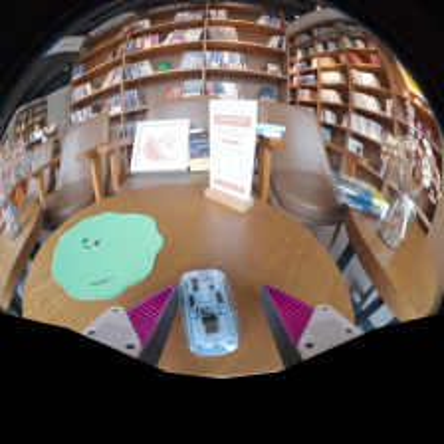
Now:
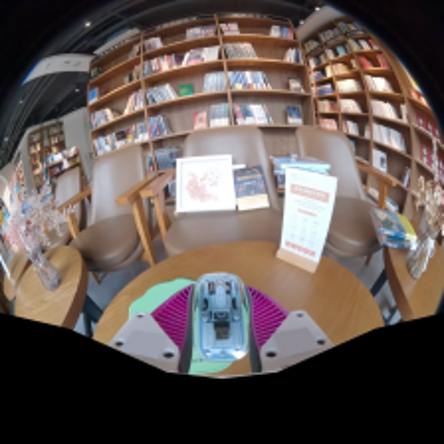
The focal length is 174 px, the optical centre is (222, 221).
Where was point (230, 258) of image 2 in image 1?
[159, 196]
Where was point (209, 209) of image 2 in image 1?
[161, 169]
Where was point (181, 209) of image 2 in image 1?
[135, 168]
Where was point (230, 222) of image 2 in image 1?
[178, 180]
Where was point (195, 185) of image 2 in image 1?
[151, 147]
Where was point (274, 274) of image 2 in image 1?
[197, 209]
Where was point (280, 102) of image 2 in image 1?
[255, 83]
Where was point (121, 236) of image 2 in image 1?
[79, 195]
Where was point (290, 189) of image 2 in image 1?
[213, 120]
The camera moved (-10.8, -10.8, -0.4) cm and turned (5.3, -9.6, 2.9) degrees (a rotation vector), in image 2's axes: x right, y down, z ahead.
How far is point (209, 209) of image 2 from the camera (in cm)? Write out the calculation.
Match in image 1: (161, 169)
Lens distortion: too large to triangulate
Estimated depth ≈ 86.2 cm
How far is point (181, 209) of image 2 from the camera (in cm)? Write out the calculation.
Match in image 1: (135, 168)
Lens distortion: too large to triangulate
Estimated depth ≈ 86.2 cm
